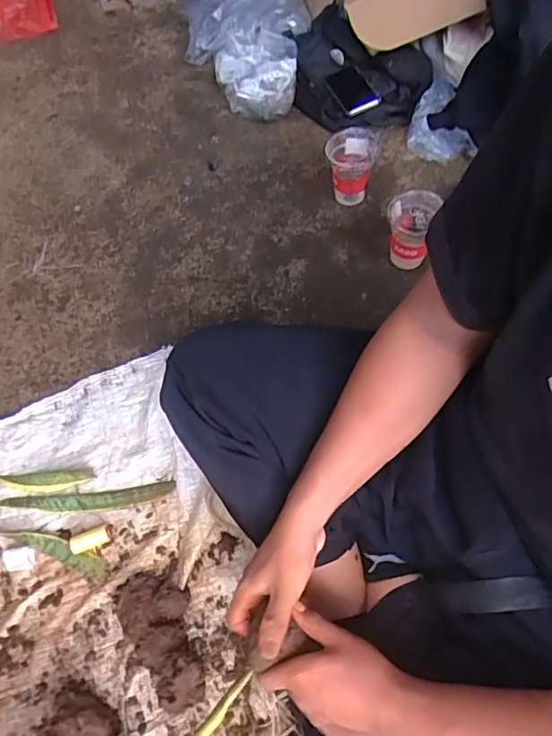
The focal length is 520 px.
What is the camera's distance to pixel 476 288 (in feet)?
1.217

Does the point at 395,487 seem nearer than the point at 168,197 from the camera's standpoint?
Yes

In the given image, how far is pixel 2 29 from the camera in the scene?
4.546 feet

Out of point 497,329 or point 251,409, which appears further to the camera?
point 251,409

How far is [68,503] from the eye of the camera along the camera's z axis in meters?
0.763

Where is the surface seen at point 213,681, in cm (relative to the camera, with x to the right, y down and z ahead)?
(-7.6, 38.4, 64.3)

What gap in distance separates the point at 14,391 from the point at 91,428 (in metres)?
0.164

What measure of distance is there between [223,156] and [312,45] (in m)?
0.339

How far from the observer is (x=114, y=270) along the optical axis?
96.9cm

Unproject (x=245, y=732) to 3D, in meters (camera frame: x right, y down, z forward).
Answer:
(-0.035, 0.426, 0.613)

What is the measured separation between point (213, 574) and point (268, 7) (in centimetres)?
123.4

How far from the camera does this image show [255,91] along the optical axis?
3.606ft

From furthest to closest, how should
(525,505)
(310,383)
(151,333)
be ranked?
1. (151,333)
2. (310,383)
3. (525,505)

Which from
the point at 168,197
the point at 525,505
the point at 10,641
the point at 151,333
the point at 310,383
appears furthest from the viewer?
the point at 168,197

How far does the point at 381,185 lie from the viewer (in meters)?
1.033

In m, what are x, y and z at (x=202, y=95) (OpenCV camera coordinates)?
(-0.170, -0.635, 1.222)

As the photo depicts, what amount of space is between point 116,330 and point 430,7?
0.803 m

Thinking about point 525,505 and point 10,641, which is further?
point 10,641

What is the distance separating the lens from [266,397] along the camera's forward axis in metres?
0.538

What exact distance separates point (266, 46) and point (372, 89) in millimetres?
255

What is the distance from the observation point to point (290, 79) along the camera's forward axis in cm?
110.2

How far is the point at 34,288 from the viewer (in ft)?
3.171

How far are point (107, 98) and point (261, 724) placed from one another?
4.163 feet
